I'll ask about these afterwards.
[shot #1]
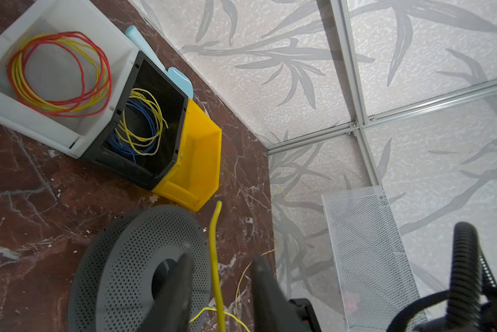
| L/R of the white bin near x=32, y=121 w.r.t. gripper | left |
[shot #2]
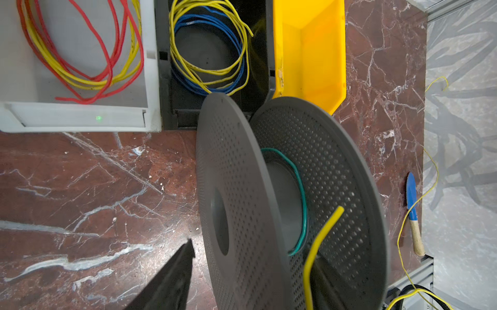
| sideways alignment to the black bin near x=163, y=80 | 7cm left |
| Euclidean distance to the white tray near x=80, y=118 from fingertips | 19cm |
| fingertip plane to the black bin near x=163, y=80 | 11cm |
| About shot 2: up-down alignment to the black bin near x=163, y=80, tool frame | 7cm up |
